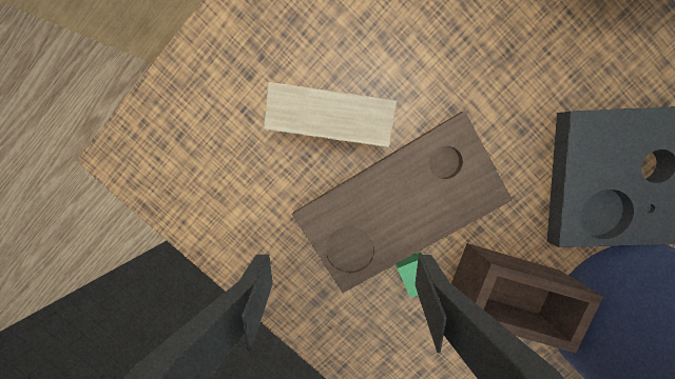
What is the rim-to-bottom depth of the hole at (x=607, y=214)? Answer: 0.9 centimetres
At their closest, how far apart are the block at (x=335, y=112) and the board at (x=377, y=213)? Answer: 0.9 centimetres
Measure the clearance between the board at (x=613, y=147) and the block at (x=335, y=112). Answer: 13.0 centimetres
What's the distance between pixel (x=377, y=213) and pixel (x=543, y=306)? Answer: 16.1 centimetres
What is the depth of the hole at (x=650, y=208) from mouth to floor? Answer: 0.3 centimetres
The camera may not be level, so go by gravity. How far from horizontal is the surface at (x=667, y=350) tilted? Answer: 89°
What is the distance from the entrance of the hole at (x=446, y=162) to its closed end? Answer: 0.8 centimetres
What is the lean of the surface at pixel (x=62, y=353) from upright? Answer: 0°
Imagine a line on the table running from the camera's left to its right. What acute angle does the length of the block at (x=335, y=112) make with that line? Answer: 8°
